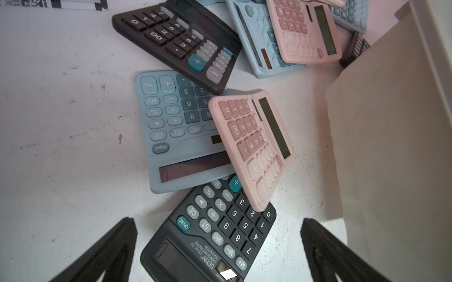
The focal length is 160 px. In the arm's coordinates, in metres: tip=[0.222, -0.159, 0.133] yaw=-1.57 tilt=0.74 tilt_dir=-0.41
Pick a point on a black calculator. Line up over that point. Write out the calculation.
Black calculator: at (209, 239)
Spot straight below the gripper: (197, 201)
Gap right in the image ≈ 0.015 m
Gap up in the image ≈ -0.041 m
Image right, in the arm's axes = (cos(yaw), sin(yaw)) = (cos(-1.57), sin(-1.57)) = (0.001, -1.000)
Image up, in the arm's axes = (-sin(yaw), cos(yaw)) = (1.000, 0.001)
Move = gap right * image right + gap up * image up = 0.015 * (0.001, -1.000) + (-0.041) * (1.000, 0.001) = (-0.041, -0.015) m
Target = tip + move = (0.222, -0.159) + (-0.041, -0.015) = (0.181, -0.174) m
Distance to move = sqrt((-0.041)^2 + (-0.015)^2) = 0.044 m
Lined up before moving (within 0.02 m)? 0.044 >= 0.02, so no
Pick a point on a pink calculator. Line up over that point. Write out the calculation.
Pink calculator: at (254, 146)
Spot straight below the gripper: (197, 201)
Gap right in the image ≈ 0.056 m
Gap up in the image ≈ 0.059 m
Image right, in the arm's axes = (cos(yaw), sin(yaw)) = (cos(-1.57), sin(-1.57)) = (0.001, -1.000)
Image up, in the arm's axes = (-sin(yaw), cos(yaw)) = (1.000, 0.001)
Move = gap right * image right + gap up * image up = 0.056 * (0.001, -1.000) + 0.059 * (1.000, 0.001) = (0.059, -0.056) m
Target = tip + move = (0.222, -0.159) + (0.059, -0.056) = (0.281, -0.215) m
Distance to move = sqrt(0.059^2 + (-0.056)^2) = 0.081 m
Lined up before moving (within 0.02 m)? 0.081 >= 0.02, so no
